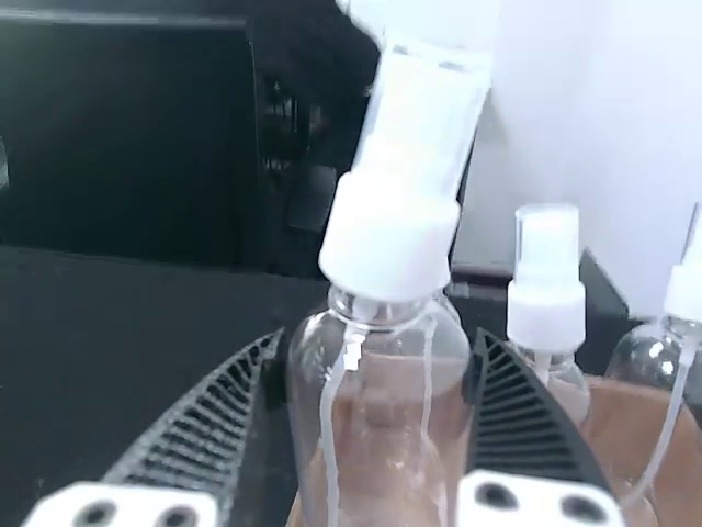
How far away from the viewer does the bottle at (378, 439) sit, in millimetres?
approx. 114 mm

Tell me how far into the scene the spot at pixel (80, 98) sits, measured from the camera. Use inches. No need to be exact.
approx. 22 in

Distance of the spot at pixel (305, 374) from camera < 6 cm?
no

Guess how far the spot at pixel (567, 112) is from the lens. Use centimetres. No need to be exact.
approx. 126 cm

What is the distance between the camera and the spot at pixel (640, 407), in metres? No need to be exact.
approx. 0.21 m

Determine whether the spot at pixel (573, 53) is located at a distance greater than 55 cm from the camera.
yes

